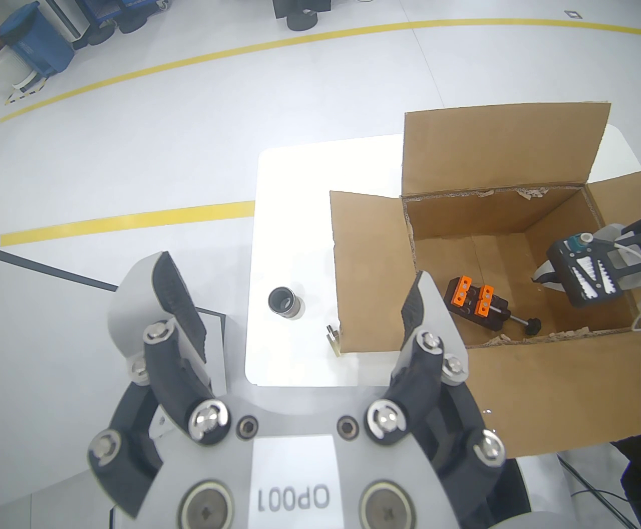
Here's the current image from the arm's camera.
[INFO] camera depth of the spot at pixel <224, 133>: 1.543 m
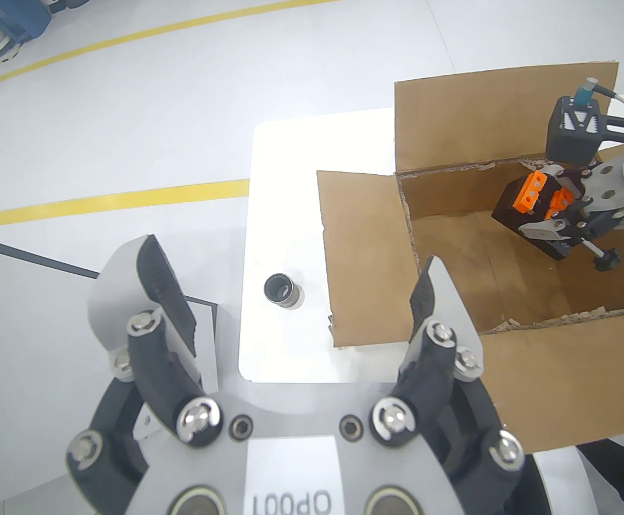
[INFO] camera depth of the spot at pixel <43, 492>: 0.342 m
